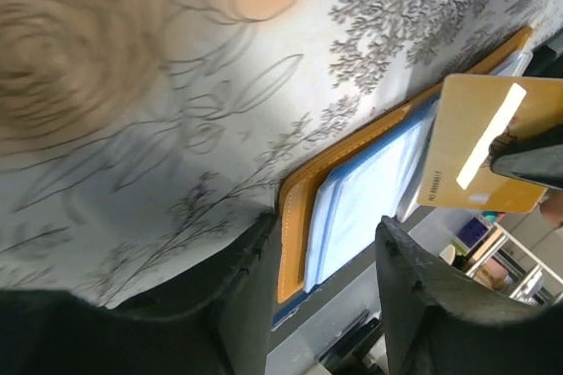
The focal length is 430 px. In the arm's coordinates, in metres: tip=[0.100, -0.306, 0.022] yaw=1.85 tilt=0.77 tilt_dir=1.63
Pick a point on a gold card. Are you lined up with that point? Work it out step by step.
Gold card: at (499, 110)
Spot straight below the gripper: (311, 209)
Offset right in the picture ≈ 0.071 m
Offset up in the picture ≈ 0.016 m
Picture right, in the arm's axes = (cos(yaw), sin(yaw)) = (cos(1.85), sin(1.85)) = (-0.276, 0.961)
Picture up, in the arm's axes = (-sin(yaw), cos(yaw)) = (-0.961, -0.276)
Move = offset right × picture right + offset up × picture up = 0.071 × (-0.276, 0.961) + 0.016 × (-0.961, -0.276) = (-0.035, 0.064) m
Target = tip + move = (0.100, -0.306) + (-0.035, 0.064) = (0.065, -0.242) m
Length of the move = √((-0.035)² + 0.064²) = 0.073 m
Lined up (within 0.02 m)? 0.073 ≥ 0.02, so no
